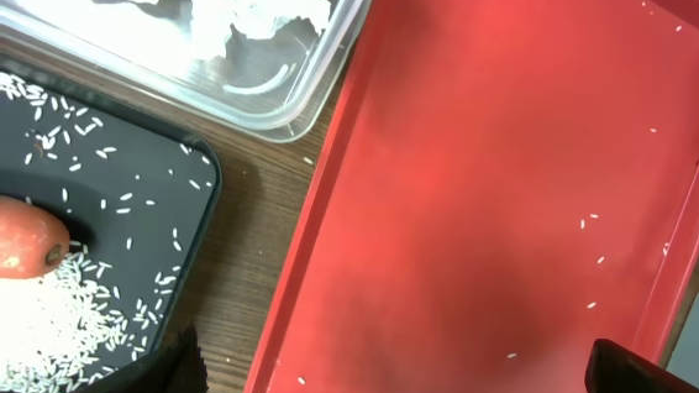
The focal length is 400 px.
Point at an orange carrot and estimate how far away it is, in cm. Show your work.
Location: (31, 236)
Edges: (34, 207), (34, 277)
Span in the image = 277 − 207 = 70 px
True span ≈ 3.6 cm
Distance from the camera = focal length × true span ÷ span in the image = 400 × 3.6 ÷ 70 = 20.6 cm
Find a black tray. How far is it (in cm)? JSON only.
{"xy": [147, 181], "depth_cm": 22.8}
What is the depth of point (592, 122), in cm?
29.2
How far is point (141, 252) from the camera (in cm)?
23.1
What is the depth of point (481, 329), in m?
0.291
